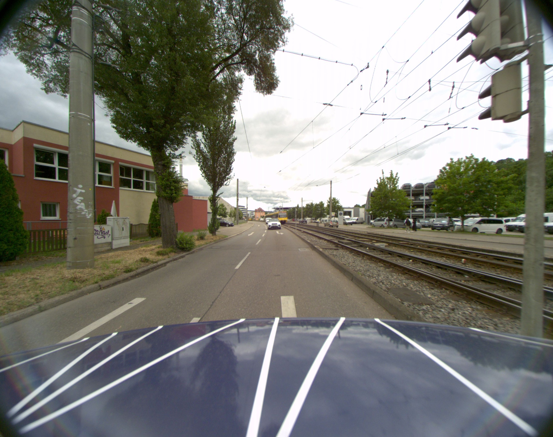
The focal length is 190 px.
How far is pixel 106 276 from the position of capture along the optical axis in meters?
5.50

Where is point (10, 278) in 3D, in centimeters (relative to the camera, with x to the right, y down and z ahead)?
(-644, 140, 468)

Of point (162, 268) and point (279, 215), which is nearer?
point (162, 268)

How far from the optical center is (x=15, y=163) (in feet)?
39.1

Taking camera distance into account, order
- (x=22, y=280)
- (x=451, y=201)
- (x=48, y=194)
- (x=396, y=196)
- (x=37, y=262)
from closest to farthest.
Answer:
(x=22, y=280)
(x=37, y=262)
(x=48, y=194)
(x=451, y=201)
(x=396, y=196)

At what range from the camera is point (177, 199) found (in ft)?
28.5

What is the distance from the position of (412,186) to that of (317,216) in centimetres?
2983

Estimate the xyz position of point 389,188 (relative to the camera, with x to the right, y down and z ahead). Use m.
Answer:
(20.03, -5.78, 34.83)

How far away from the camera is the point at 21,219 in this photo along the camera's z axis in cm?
669

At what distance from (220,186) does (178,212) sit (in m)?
6.84

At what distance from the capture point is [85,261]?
5229 millimetres

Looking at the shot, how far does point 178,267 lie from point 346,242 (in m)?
9.59

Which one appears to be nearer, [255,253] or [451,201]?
[255,253]

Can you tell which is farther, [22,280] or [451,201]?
[451,201]

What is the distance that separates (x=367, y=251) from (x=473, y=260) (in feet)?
12.9

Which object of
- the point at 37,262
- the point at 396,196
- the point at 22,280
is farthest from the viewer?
the point at 396,196

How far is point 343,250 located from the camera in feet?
33.3

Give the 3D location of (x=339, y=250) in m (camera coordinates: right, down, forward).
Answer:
(3.31, 1.57, 10.32)

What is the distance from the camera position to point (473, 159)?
20.7 m

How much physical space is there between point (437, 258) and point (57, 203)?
21.0 metres

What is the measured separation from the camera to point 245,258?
848 cm

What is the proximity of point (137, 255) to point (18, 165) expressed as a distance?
1140 centimetres

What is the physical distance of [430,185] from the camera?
43099 millimetres
